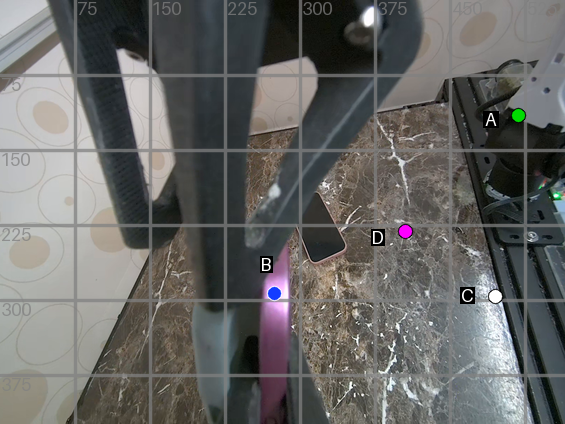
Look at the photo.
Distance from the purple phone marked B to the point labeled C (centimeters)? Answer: 41.7 centimeters
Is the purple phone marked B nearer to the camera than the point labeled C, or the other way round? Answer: the purple phone marked B
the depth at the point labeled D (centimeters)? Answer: 43.1 centimeters
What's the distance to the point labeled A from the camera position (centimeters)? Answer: 30.2 centimeters
